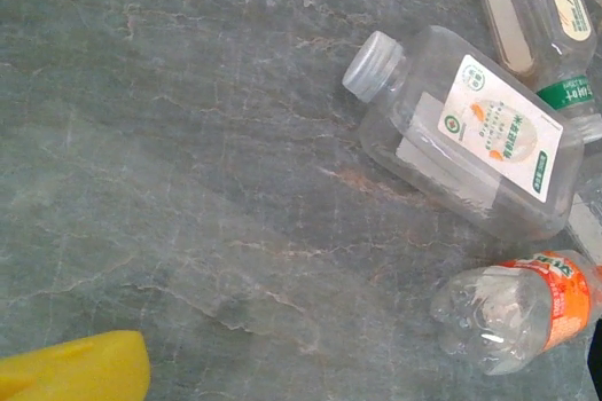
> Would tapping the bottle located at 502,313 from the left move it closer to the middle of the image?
No.
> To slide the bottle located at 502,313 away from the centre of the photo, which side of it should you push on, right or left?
Left.
